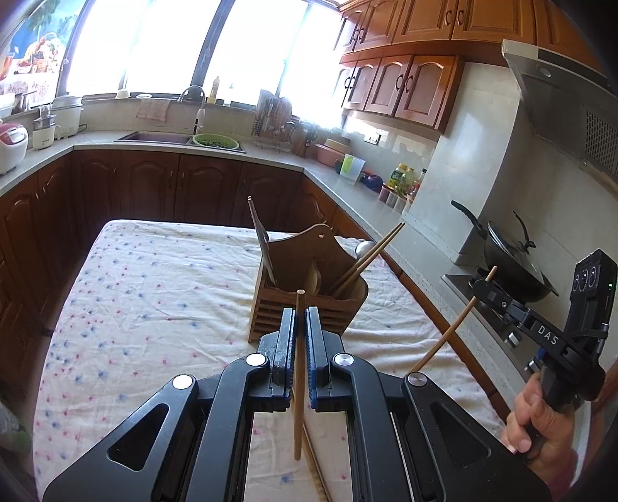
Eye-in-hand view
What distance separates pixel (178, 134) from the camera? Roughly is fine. 138 cm
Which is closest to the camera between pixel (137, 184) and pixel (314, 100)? pixel (137, 184)
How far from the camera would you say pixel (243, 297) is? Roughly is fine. 42 cm
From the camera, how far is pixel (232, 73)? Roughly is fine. 144 cm
